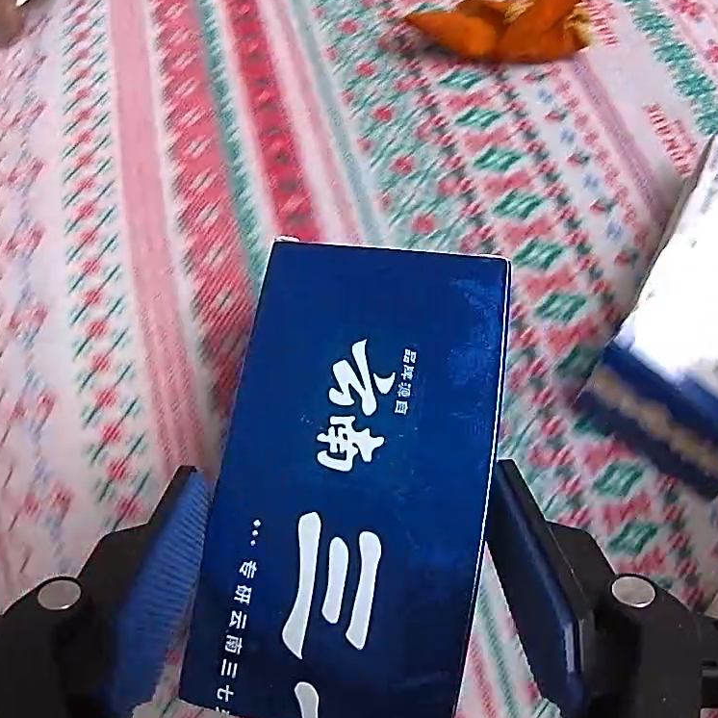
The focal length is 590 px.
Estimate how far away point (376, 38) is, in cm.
20.0
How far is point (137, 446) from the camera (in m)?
0.162
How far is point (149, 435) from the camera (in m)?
0.163
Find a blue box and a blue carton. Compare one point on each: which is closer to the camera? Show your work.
Blue box: pixel (692, 378), depth ≈ 13.9 cm
Blue carton: pixel (334, 604), depth ≈ 10.0 cm
Depths: 10.0 < 13.9
Closer to the camera: blue carton
